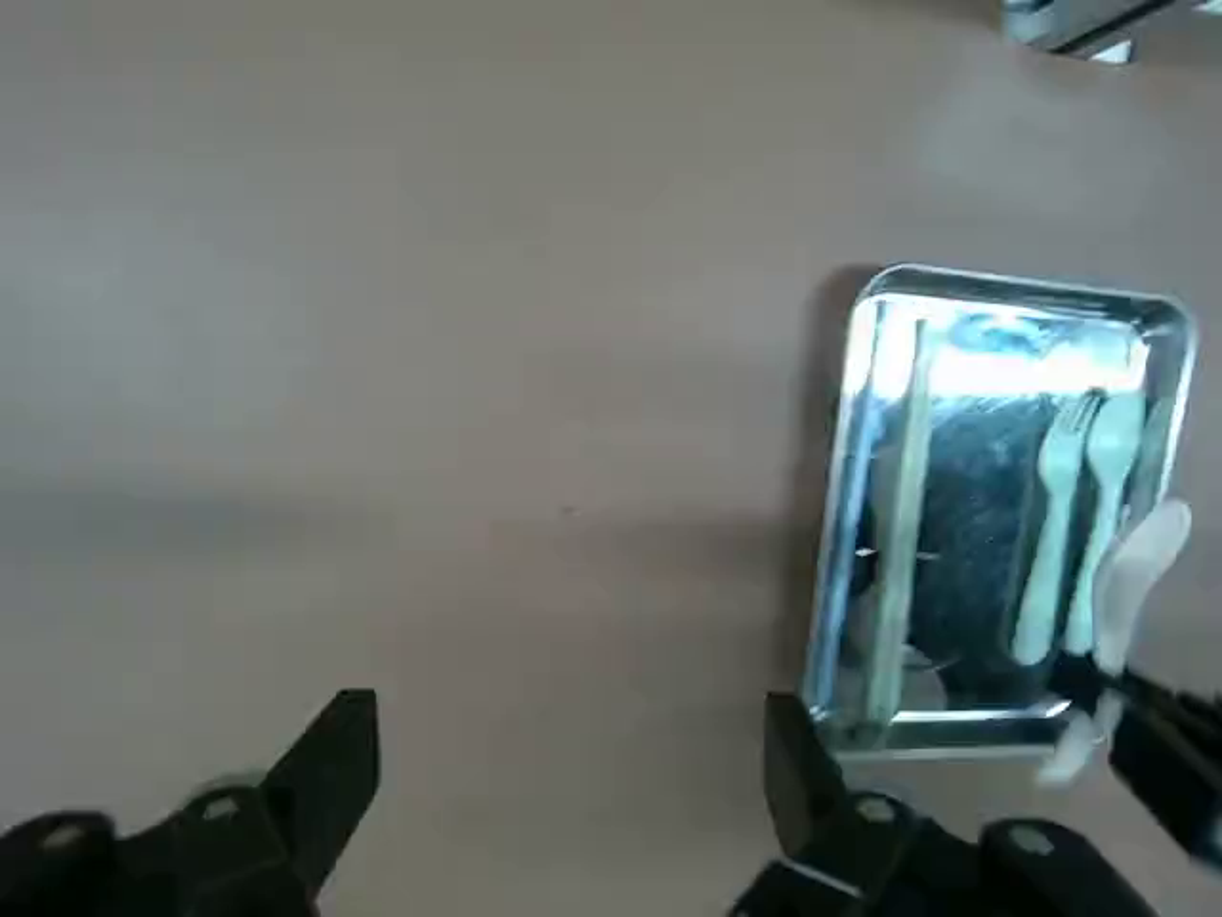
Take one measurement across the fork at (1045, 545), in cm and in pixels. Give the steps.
Real size ≈ 15.8 cm
Edges: (1022, 664), (1075, 398)
Size in the image = √((1075 − 1022)² + (664 − 398)²) = 271 px
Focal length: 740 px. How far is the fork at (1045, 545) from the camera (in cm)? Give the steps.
Depth = focal length × real size / size in the image = 740 × 15.8 / 271 = 43.1 cm
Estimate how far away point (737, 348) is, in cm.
38.0
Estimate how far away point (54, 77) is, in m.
0.308
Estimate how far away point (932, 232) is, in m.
0.389
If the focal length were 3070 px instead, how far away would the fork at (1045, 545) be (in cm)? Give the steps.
Depth = focal length × real size / size in the image = 3070 × 15.8 / 271 = 179.0 cm
